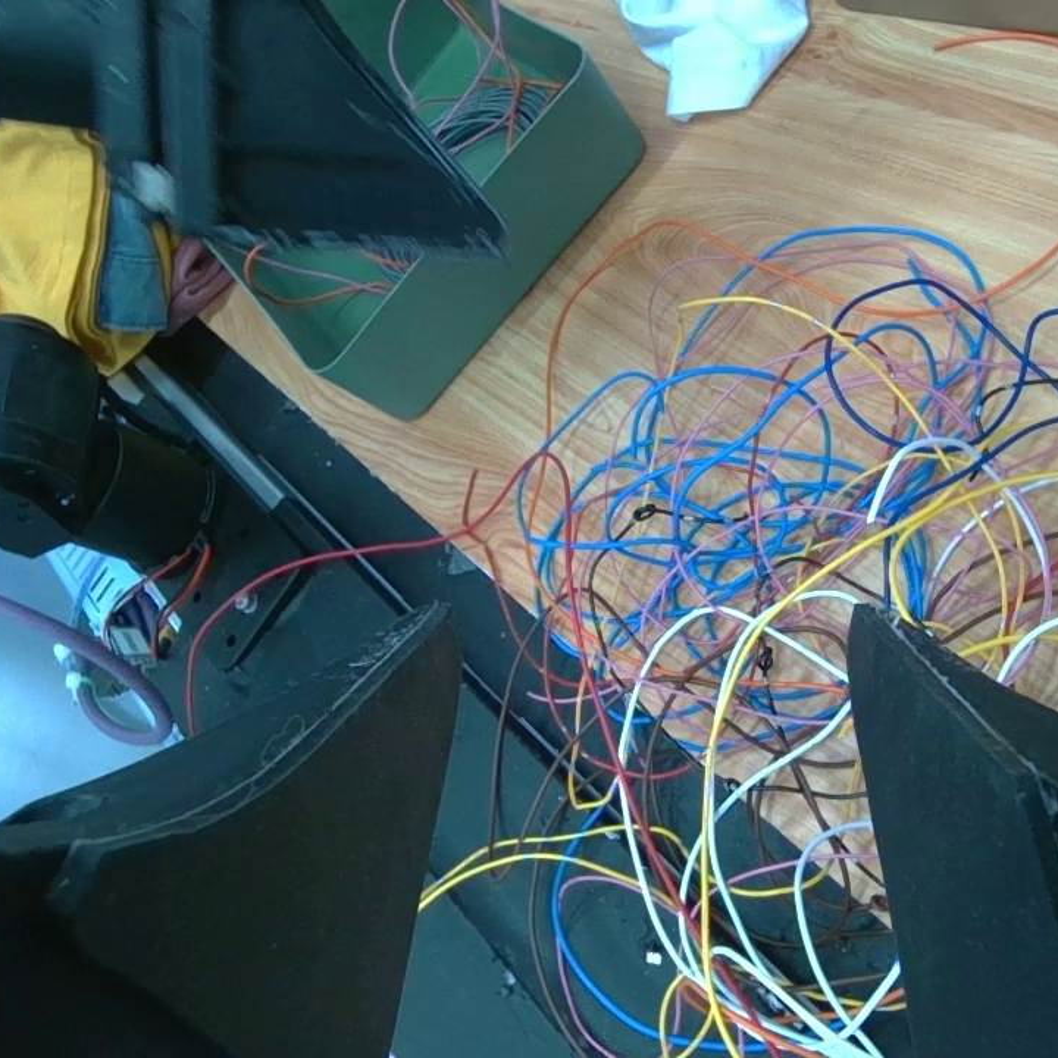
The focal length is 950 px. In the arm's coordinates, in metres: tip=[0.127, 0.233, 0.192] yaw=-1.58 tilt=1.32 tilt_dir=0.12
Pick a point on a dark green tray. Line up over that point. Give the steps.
Dark green tray: pixel (541, 200)
Where the gripper would land: (913, 781)
Error right in the picture ≈ -0.126 m
Error up in the picture ≈ 0.255 m
Picture right, in the arm's axes = (cos(yaw), sin(yaw)) = (cos(-1.58), sin(-1.58)) = (-0.009, -1.000)
Picture up, in the arm's axes = (-sin(yaw), cos(yaw)) = (1.000, -0.009)
Move = error right × picture right + error up × picture up = -0.126 × (-0.009, -1.000) + 0.255 × (1.000, -0.009) = (0.256, 0.124) m
Target = tip + move = (0.127, 0.233) + (0.256, 0.124) = (0.383, 0.357) m
Length of the move = √(0.256² + 0.124²) = 0.284 m
Lined up before the move (within 0.02 m)? 0.284 ≥ 0.02, so no
